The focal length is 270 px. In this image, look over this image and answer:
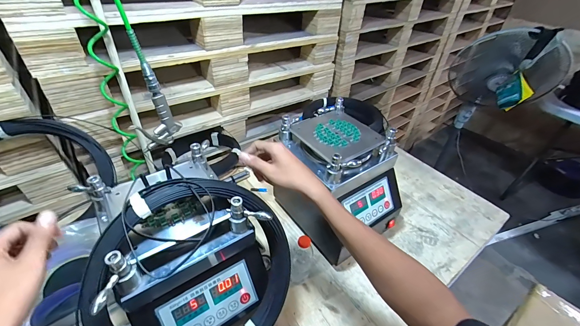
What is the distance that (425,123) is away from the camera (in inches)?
91.38

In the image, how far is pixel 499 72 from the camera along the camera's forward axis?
117.1 cm

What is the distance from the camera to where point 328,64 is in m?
1.17

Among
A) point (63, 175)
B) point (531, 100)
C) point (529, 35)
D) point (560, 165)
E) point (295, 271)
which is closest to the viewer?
point (295, 271)

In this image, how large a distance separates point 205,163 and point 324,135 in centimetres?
26.9

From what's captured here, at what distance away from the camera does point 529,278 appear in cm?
145.6

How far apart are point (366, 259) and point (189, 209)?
29.0 centimetres

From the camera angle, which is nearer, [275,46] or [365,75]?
[275,46]

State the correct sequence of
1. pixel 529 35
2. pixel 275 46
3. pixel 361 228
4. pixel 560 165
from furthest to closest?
pixel 560 165
pixel 529 35
pixel 275 46
pixel 361 228

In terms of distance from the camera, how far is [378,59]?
1502mm

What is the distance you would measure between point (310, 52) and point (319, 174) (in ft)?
2.36

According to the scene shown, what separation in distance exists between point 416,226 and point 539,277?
4.255ft

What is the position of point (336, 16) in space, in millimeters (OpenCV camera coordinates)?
(181, -570, 1052)

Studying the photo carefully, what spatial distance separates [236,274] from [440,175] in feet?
2.61

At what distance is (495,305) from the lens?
4.312ft

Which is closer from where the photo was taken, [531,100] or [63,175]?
[63,175]

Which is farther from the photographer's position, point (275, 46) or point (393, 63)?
point (393, 63)

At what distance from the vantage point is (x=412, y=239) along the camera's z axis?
0.73m

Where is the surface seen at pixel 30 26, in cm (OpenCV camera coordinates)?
(-57.3, -30.2, 59.7)

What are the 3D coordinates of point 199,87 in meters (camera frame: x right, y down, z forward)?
(-0.300, -0.250, 0.900)

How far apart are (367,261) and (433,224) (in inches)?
19.00

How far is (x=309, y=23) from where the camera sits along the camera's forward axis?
1056 millimetres

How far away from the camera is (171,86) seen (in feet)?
2.96
